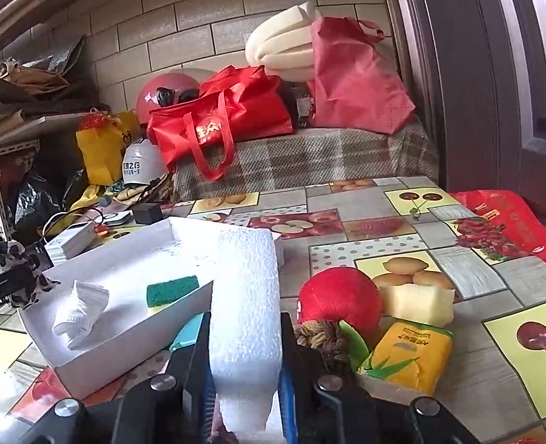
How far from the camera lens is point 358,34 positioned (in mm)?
814

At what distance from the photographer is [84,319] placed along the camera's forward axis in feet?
0.901

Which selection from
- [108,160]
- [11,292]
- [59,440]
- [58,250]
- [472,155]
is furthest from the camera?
[108,160]

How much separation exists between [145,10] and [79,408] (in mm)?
1428

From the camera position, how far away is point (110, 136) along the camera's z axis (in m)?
0.993

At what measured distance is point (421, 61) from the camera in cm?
76.4

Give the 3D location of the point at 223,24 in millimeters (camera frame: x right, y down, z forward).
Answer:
(-170, -751, 1045)

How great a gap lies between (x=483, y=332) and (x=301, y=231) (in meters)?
0.328

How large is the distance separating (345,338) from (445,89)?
2.488 feet

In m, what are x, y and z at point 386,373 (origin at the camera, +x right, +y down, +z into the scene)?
(0.073, 0.094, 0.177)

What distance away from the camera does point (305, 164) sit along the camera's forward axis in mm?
838

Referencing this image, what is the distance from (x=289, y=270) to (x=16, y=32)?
5.706ft

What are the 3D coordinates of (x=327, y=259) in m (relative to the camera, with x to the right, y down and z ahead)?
(0.071, 0.048, 0.406)

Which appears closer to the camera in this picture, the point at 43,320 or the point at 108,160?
the point at 43,320

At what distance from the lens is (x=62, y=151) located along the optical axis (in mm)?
1211

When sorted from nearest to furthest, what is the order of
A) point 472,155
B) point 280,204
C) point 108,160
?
point 280,204
point 472,155
point 108,160

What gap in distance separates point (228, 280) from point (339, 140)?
0.753m

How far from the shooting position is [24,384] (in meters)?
0.214

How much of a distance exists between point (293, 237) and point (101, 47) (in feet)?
4.113

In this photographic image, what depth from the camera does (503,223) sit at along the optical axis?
1.984 ft

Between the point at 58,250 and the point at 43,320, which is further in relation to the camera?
the point at 58,250

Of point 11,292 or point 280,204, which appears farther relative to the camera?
point 280,204

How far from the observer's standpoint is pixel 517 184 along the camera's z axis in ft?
2.113
